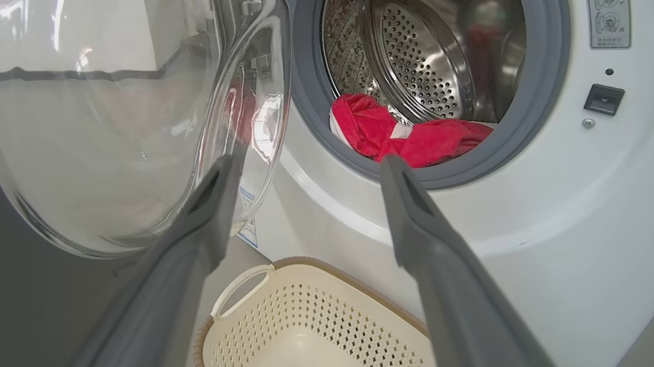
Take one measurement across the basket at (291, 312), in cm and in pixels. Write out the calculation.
Physical size ≈ 25.1 cm
Edges: (211, 312), (406, 312)
Apparent size = 406 − 211 = 195 px
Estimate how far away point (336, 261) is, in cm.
53.8
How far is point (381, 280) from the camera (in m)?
0.482
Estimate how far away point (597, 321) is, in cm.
30.8
